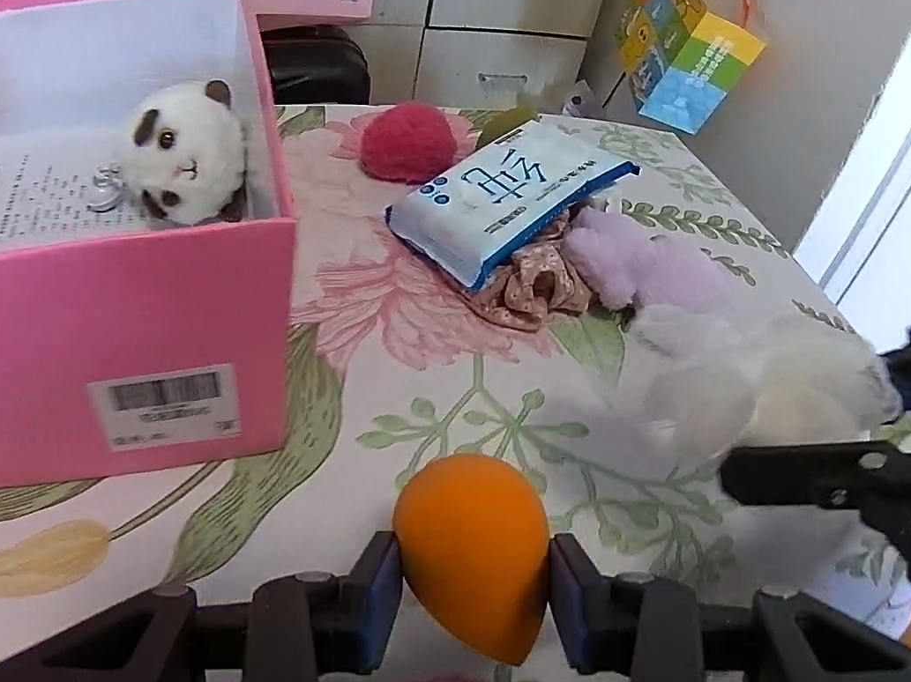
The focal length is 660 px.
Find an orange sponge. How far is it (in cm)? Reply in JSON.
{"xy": [468, 521], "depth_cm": 14.6}
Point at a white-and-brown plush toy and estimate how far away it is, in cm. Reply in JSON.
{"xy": [184, 147], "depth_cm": 27.8}
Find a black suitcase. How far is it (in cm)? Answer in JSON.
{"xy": [317, 63], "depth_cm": 81.1}
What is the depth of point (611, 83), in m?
1.135
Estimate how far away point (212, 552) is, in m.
0.216
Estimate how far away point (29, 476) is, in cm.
20.7
